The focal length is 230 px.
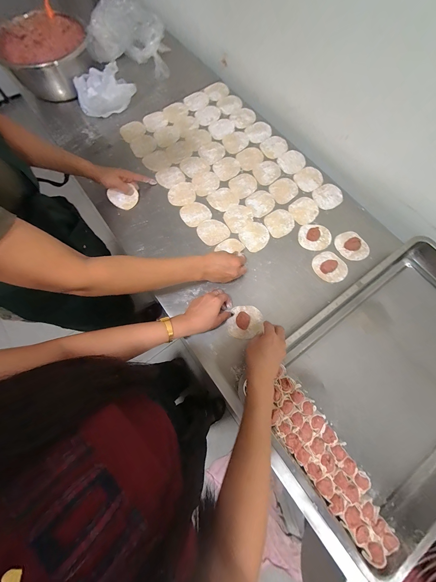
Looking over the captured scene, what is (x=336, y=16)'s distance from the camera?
0.717m

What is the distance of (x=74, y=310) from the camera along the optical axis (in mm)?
585

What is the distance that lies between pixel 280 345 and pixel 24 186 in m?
0.518

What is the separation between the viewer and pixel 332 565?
62.1 centimetres

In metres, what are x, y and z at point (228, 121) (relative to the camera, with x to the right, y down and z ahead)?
(0.032, -0.537, 0.729)

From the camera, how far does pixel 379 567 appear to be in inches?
14.64

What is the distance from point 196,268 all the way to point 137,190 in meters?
0.340

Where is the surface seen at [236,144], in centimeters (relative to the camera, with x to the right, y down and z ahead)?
(5.8, -44.7, 70.1)

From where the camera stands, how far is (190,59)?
0.775 meters

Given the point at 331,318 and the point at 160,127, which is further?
the point at 160,127

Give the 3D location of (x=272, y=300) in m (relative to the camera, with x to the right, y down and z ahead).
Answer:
(0.132, 0.024, 0.558)

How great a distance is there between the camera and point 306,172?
66.7 centimetres

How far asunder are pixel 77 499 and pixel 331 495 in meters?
0.448

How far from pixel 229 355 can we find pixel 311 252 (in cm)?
33.2

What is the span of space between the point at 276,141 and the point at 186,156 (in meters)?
0.277

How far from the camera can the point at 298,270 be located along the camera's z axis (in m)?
0.581

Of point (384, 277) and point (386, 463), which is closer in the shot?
point (386, 463)

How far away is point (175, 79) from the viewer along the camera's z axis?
776 millimetres

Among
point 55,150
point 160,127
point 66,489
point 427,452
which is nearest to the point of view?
point 66,489

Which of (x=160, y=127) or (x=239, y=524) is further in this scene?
(x=160, y=127)

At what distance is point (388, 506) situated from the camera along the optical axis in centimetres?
42.7

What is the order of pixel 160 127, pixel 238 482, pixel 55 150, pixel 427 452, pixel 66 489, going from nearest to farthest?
pixel 66 489, pixel 238 482, pixel 427 452, pixel 55 150, pixel 160 127

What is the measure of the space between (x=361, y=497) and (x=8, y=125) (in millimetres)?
989
